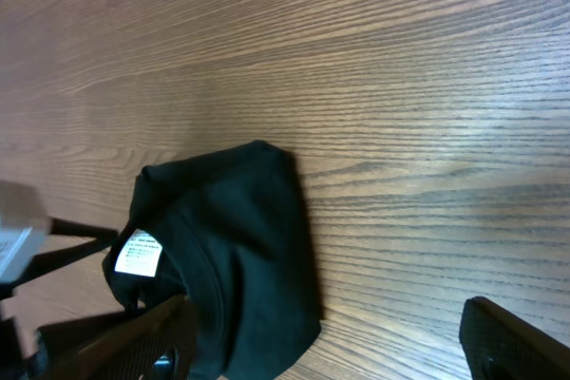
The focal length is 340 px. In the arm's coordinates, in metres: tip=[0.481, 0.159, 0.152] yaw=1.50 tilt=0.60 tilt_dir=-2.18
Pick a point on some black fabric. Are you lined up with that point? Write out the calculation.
Black fabric: pixel (217, 206)
Going straight down, the gripper lands at: (449, 213)
Error right in the image ≈ -0.159 m
Error up in the image ≈ -0.002 m
Image right, in the arm's axes = (cos(yaw), sin(yaw)) = (cos(1.50), sin(1.50)) = (0.071, 0.997)
Image up, in the arm's axes = (-sin(yaw), cos(yaw)) = (-0.997, 0.071)
Move = error right × image right + error up × image up = -0.159 × (0.071, 0.997) + (-0.002) × (-0.997, 0.071) = (-0.009, -0.159) m
Goal = tip + move = (0.481, 0.159) + (-0.009, -0.159) = (0.472, 0.000) m
Distance to move = √((-0.009)² + (-0.159)²) = 0.159 m
Lined up (within 0.02 m)? 0.159 ≥ 0.02, so no
